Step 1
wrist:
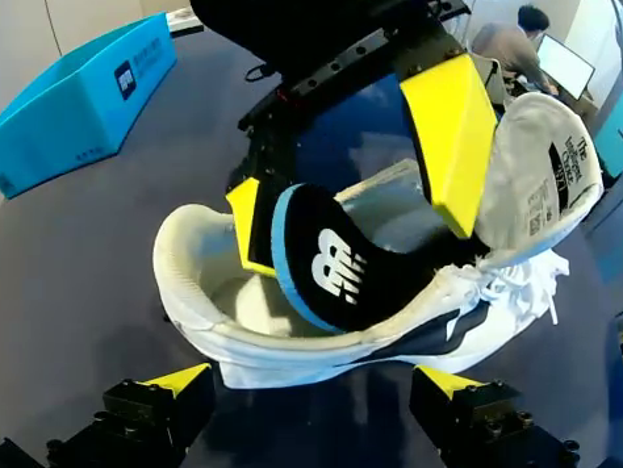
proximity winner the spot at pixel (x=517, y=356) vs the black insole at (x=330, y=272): The black insole at (x=330, y=272).
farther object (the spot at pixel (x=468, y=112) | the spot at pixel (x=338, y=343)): The spot at pixel (x=338, y=343).
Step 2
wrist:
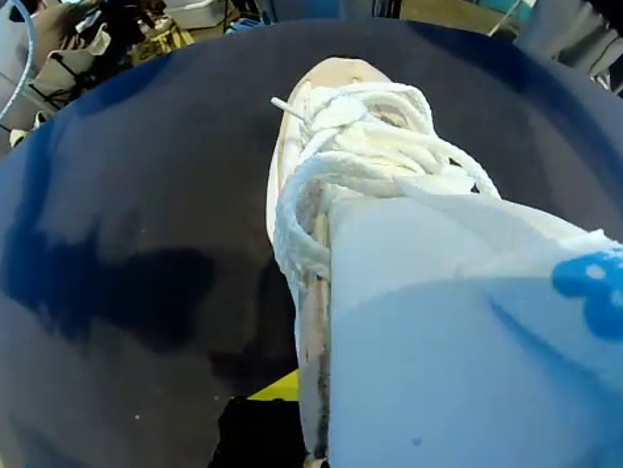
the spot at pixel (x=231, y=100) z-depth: 221mm.
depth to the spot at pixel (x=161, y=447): 156mm.
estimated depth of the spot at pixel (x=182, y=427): 160mm.
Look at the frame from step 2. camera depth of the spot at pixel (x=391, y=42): 223mm.
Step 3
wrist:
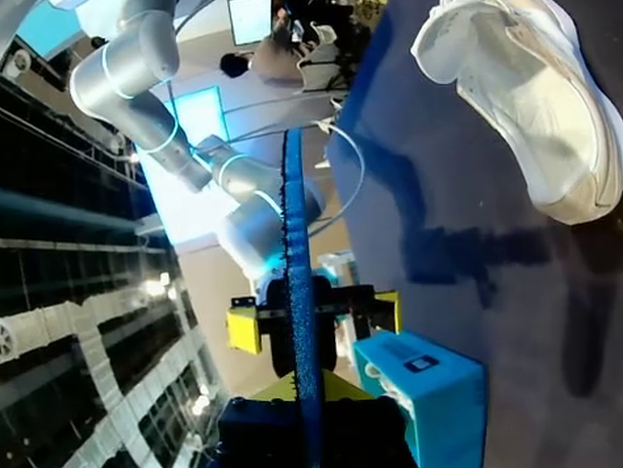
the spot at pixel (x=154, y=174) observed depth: 1694mm.
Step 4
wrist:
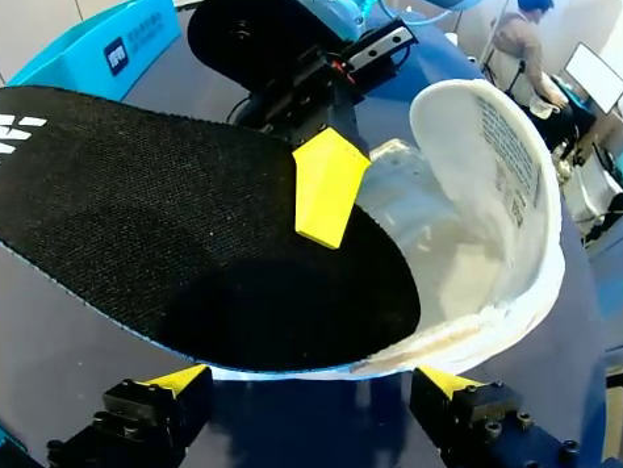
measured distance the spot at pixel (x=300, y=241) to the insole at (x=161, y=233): 47mm.
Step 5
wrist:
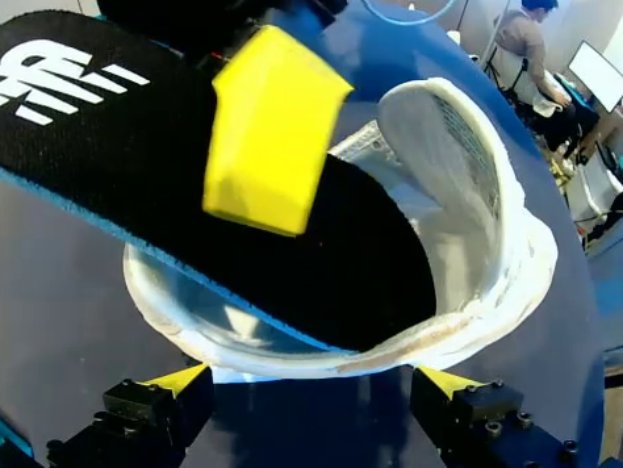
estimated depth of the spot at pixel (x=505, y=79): 1334mm.
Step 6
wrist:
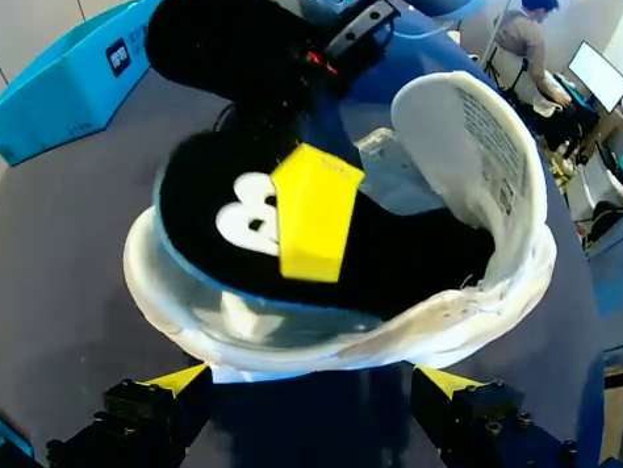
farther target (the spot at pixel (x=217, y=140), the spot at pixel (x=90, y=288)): The spot at pixel (x=90, y=288).
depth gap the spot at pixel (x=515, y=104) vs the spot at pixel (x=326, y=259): 1329mm.
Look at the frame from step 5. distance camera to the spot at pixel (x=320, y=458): 140mm.
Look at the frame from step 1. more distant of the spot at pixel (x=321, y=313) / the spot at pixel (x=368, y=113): The spot at pixel (x=368, y=113).
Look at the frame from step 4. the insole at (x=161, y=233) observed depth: 63mm.
